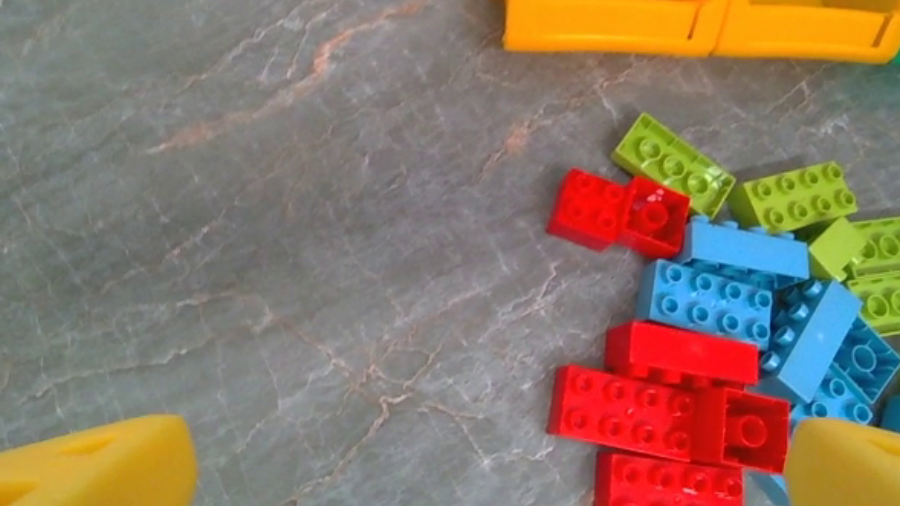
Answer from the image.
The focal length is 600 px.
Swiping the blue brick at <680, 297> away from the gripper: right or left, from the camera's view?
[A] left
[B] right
B
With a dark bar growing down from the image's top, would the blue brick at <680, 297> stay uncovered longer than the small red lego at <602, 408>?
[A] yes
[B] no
B
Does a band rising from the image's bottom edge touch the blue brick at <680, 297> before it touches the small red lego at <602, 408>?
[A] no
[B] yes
A
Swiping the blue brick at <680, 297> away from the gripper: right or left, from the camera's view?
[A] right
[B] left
A
